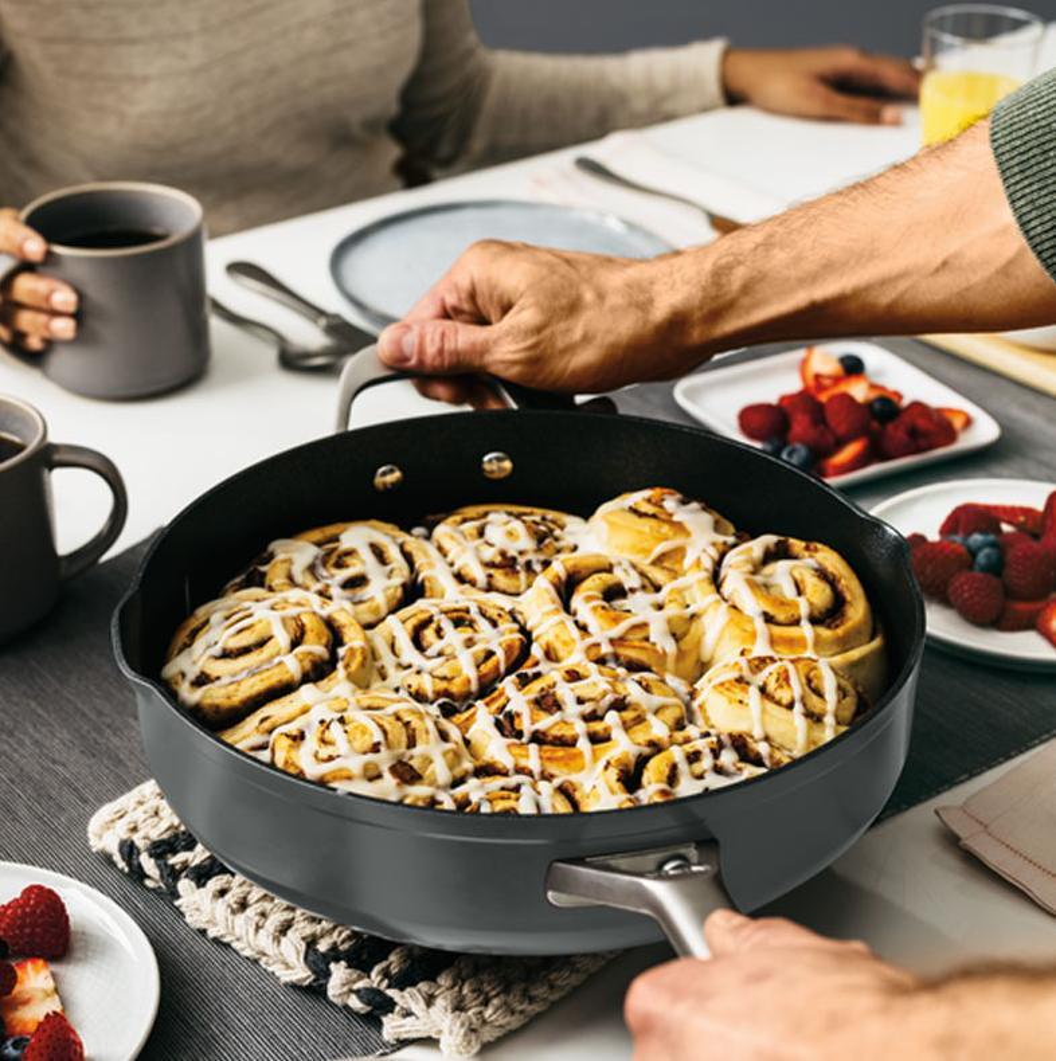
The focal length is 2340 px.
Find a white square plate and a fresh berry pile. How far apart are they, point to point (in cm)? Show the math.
White square plate: pixel (785, 378), depth ≈ 121.3 cm
Fresh berry pile: pixel (845, 419), depth ≈ 112.9 cm
Difference in the image plane ≈ 3.2 cm
Depth difference = 121.3 - 112.9 = 8.4 cm
Straight-line distance = √(difference in the image plane² + depth difference²) = √(3.2² + 8.4²) = 9.0 cm
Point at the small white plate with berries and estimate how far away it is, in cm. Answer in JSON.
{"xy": [839, 411], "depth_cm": 113.3}
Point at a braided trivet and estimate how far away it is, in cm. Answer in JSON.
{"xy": [331, 947], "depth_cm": 86.6}
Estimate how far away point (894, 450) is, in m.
1.13
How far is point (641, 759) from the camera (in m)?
0.86
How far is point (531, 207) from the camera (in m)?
1.36
